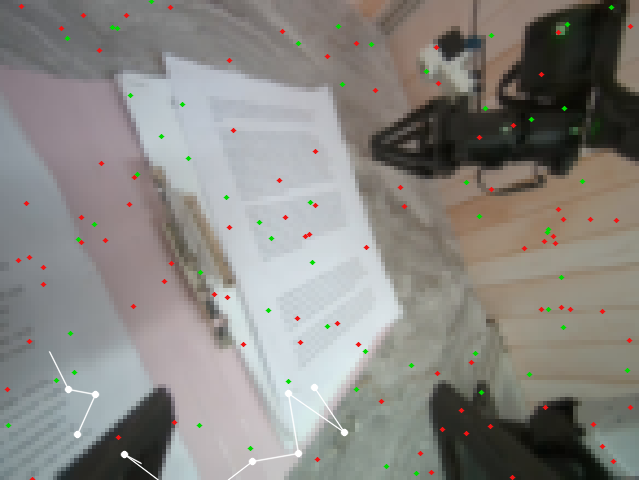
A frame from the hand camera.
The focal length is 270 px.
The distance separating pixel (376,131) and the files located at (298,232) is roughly twelve inches.
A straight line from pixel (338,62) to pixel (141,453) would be twenty inches long.
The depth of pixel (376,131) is nineteen inches.
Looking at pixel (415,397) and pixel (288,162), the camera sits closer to pixel (288,162).
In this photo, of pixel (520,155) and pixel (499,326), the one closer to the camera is pixel (520,155).
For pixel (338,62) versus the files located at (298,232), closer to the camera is the files located at (298,232).
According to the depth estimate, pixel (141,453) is three inches from the camera.
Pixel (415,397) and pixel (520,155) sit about twelve inches from each other.
